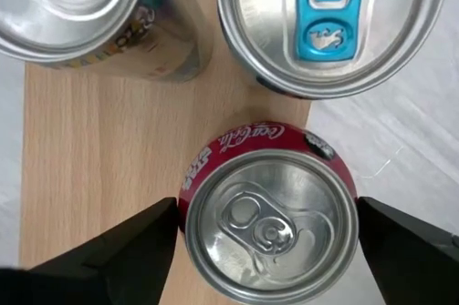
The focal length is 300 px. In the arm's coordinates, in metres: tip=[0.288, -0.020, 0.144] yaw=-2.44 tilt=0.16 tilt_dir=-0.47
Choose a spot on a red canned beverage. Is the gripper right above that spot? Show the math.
Red canned beverage: at (266, 196)
Going straight down, the gripper lands at: (272, 213)
Error right in the image ≈ -0.002 m
Error up in the image ≈ 0.011 m
Image right, in the arm's axes = (cos(yaw), sin(yaw)) = (cos(-2.44), sin(-2.44)) = (-0.764, -0.645)
Image up, in the arm's axes = (-sin(yaw), cos(yaw)) = (0.645, -0.764)
Move = error right × image right + error up × image up = -0.002 × (-0.764, -0.645) + 0.011 × (0.645, -0.764) = (0.009, -0.007) m
Goal = tip + move = (0.288, -0.020) + (0.009, -0.007) = (0.297, -0.027) m
Length of the move = √(0.009² + (-0.007)²) = 0.011 m
Lined up (within 0.02 m)? 0.011 < 0.02, so yes
